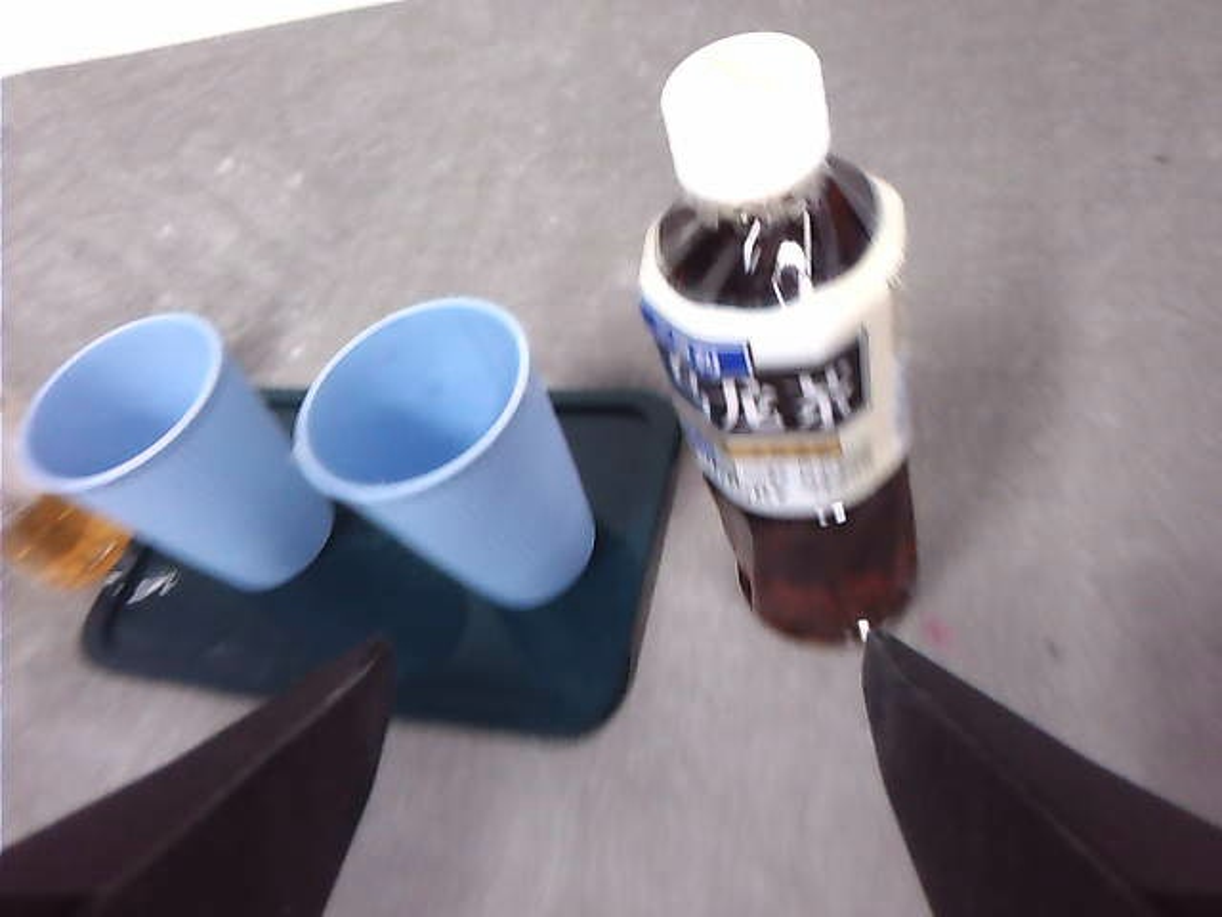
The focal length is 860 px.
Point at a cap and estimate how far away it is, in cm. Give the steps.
Pixel: (745, 104)
Opposite edges: (668, 133), (825, 101)
Apparent size = √((825 − 668)² + (133 − 101)²) = 160 px
Physical size ≈ 3.0 cm
Depth = focal length × physical size / apparent size = 860 × 3.0 / 160 = 16.1 cm
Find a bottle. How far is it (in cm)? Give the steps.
Pixel: (770, 268)
Opposite edges: (654, 341), (901, 332)
Apparent size = √((901 − 654)² + (341 − 332)²) = 247 px
Physical size ≈ 5.5 cm
Depth = focal length × physical size / apparent size = 860 × 5.5 / 247 = 19.1 cm
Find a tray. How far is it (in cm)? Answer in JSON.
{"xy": [545, 669], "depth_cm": 32.9}
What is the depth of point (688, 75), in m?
0.166
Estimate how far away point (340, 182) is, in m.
0.564
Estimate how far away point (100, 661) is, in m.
0.384
